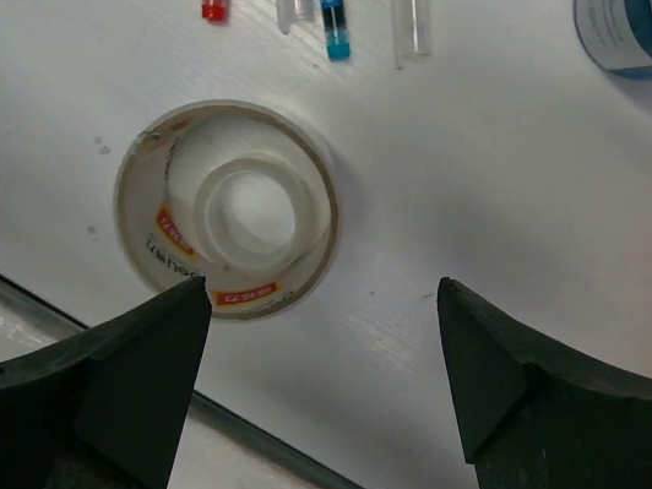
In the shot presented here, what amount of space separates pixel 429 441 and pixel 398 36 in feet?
0.66

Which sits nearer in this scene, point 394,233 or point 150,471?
point 150,471

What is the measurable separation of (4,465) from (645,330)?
0.848 ft

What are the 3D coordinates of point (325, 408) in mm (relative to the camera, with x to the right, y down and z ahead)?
(0, 84, 249)

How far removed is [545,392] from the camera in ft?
0.23

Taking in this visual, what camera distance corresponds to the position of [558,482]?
0.07 metres

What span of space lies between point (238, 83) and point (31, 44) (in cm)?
8.9

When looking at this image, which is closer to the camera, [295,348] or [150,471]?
[150,471]

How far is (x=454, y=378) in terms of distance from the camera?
129 mm

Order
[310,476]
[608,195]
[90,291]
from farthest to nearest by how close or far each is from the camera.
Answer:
[310,476] > [90,291] > [608,195]

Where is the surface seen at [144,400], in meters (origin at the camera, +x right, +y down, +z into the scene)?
(-0.039, 0.033, 0.105)

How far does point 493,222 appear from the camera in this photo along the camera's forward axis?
217mm

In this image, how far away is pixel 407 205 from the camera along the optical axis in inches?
8.52

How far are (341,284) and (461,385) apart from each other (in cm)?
11.3

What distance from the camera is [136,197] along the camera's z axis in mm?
189

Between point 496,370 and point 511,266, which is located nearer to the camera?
point 496,370

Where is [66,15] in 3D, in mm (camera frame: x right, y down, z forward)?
(-108, -96, 199)

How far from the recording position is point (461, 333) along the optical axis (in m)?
0.12

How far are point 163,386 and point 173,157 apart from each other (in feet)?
0.41

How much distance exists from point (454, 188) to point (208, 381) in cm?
15.4

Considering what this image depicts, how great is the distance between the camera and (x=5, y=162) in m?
0.22

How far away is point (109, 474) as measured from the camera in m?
0.09

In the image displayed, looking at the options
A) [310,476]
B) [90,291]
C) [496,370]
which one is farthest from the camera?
[310,476]
